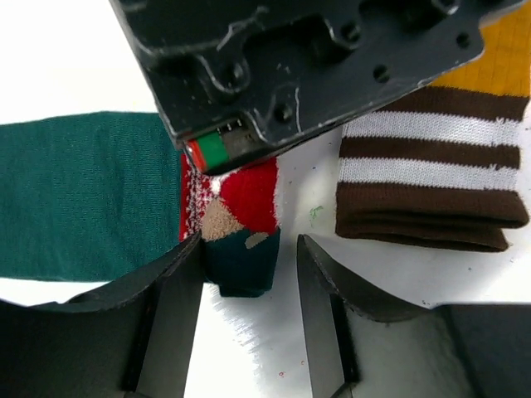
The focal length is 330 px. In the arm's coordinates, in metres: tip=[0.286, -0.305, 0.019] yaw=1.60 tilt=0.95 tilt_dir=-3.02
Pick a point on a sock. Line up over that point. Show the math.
Sock: at (233, 207)
Spot straight below the gripper: (251, 239)
Gap right in the image ≈ -0.004 m
Gap up in the image ≈ 0.014 m
Image right, in the arm's axes = (cos(yaw), sin(yaw)) = (cos(1.60), sin(1.60)) = (-0.029, 1.000)
Image up, in the arm's axes = (-sin(yaw), cos(yaw)) = (-1.000, -0.029)
Move = gap right × image right + gap up × image up = -0.004 × (-0.029, 1.000) + 0.014 × (-1.000, -0.029) = (-0.014, -0.004) m
New position = tip + move = (0.286, -0.305) + (-0.014, -0.004) = (0.272, -0.309) m
Length of the move = √((-0.014)² + (-0.004)²) = 0.015 m
Already lined up (within 0.02 m)? 0.015 < 0.02, so yes
